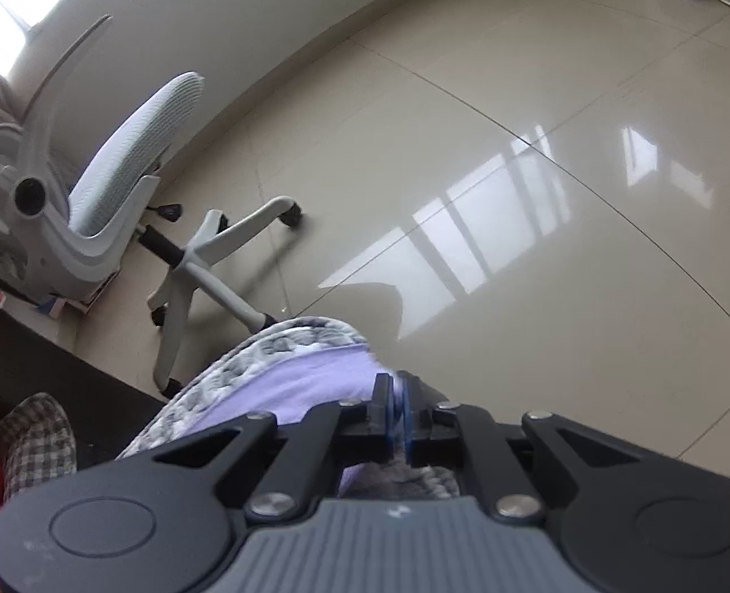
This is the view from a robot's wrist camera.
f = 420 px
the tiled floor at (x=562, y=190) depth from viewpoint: 27 inches
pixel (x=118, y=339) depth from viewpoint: 53 inches
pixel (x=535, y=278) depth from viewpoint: 25 inches
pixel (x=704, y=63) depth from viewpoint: 24 inches
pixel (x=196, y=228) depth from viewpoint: 55 inches
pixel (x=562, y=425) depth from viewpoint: 3 inches
